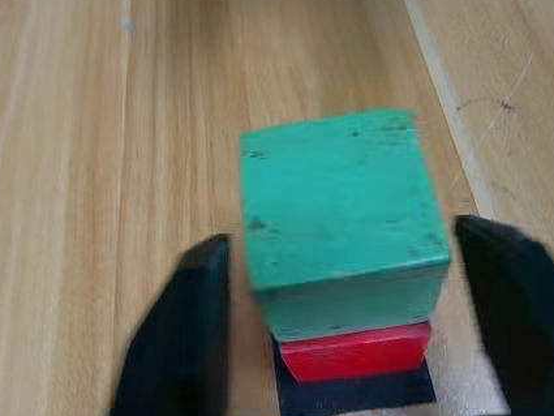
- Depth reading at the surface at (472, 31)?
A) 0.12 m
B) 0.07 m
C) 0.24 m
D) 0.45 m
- C
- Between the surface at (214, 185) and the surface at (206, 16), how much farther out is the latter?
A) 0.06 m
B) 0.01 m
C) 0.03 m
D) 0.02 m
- A
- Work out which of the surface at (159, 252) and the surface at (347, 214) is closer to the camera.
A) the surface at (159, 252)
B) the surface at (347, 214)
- B
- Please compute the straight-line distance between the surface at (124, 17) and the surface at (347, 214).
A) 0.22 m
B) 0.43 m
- A
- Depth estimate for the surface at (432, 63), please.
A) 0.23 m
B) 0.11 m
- A
